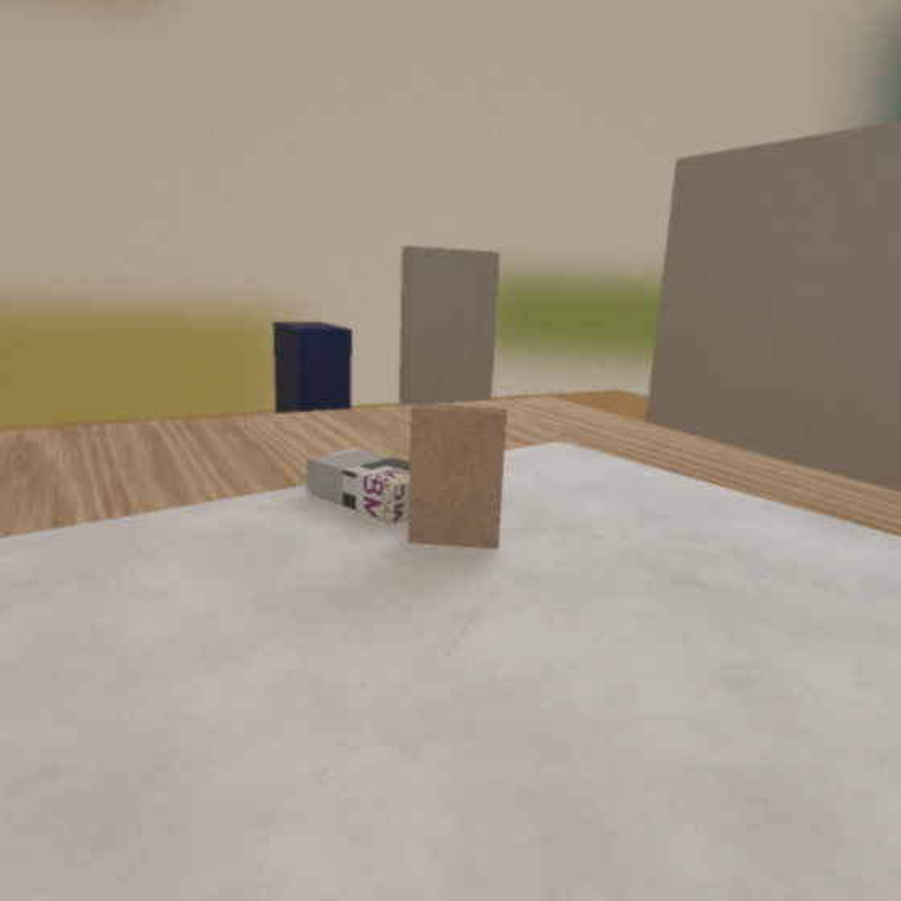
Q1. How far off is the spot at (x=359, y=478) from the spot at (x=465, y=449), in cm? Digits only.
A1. 8.0

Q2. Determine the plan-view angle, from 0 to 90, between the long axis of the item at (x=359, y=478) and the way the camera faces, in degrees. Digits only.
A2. 52

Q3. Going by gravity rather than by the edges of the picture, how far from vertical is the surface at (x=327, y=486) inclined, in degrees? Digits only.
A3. 0

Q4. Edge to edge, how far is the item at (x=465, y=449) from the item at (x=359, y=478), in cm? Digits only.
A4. 1.5

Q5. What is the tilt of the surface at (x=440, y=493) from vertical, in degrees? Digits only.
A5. 0

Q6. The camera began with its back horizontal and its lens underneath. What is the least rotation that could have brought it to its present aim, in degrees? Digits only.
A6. 75

